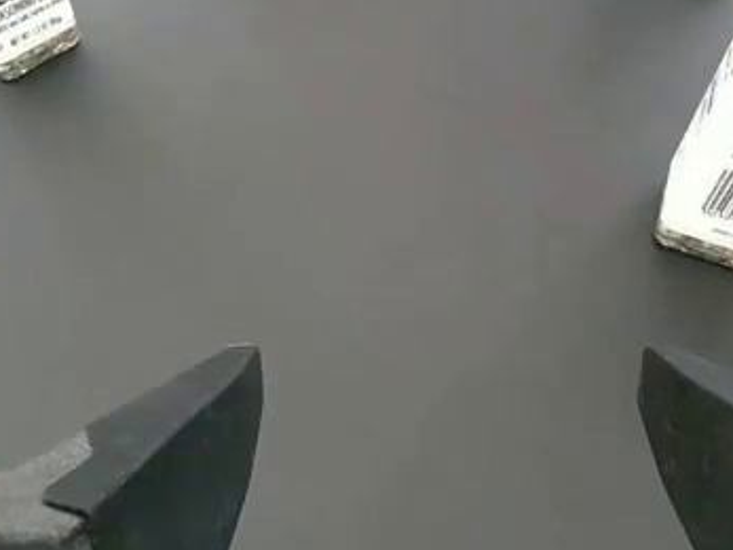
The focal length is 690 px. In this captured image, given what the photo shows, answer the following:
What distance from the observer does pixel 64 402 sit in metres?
0.208

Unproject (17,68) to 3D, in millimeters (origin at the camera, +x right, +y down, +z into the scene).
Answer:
(-149, -88, 294)

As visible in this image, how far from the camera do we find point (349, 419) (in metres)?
0.207

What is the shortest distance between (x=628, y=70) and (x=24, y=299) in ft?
0.889

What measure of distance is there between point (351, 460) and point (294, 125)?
0.145 meters

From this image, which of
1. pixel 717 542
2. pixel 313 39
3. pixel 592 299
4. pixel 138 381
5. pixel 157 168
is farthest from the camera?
pixel 313 39

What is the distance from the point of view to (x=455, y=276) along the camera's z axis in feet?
0.788

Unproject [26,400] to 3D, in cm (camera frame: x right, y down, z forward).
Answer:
(-10.2, 3.8, 20.8)

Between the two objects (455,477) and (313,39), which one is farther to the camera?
(313,39)

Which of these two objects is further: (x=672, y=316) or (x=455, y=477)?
(x=672, y=316)

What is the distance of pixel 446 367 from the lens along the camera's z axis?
21.8 centimetres

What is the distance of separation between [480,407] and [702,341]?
3.21 inches

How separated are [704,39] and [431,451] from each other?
0.849 ft

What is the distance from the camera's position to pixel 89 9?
1.079 feet

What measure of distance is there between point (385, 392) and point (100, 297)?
0.331 feet

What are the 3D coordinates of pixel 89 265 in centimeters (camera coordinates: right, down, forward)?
(-9.6, -0.3, 23.9)

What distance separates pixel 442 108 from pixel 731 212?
0.406ft

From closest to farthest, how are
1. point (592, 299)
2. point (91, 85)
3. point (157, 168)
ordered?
point (592, 299)
point (157, 168)
point (91, 85)

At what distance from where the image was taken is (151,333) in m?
0.223

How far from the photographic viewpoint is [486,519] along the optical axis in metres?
0.190

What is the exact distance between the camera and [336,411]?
20.9 centimetres

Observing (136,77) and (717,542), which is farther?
(136,77)

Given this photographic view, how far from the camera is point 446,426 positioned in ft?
0.677
